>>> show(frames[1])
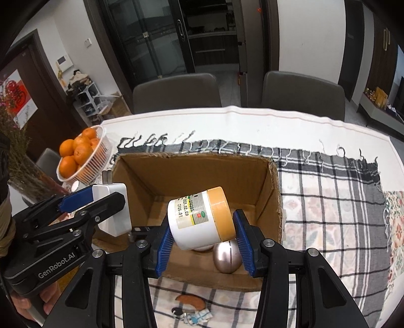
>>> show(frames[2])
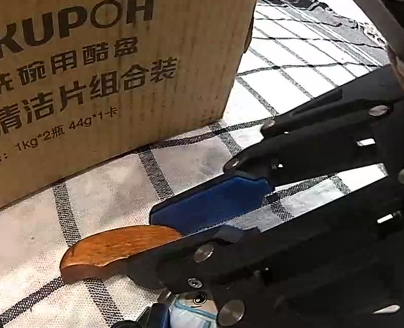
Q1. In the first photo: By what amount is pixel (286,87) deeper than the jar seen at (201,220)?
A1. 34.8 centimetres

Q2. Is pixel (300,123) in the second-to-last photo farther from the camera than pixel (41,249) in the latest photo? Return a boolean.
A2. True

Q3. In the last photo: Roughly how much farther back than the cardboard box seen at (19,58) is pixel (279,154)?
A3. 2.6 centimetres

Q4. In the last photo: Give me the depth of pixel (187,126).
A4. 19.3 centimetres

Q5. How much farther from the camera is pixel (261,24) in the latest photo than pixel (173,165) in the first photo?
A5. 14.5 centimetres

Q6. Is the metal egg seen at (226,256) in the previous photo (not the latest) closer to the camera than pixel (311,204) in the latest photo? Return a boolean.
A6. False

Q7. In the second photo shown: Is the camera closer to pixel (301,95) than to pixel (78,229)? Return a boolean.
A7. False

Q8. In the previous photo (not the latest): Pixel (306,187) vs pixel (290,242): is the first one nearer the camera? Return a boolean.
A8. False

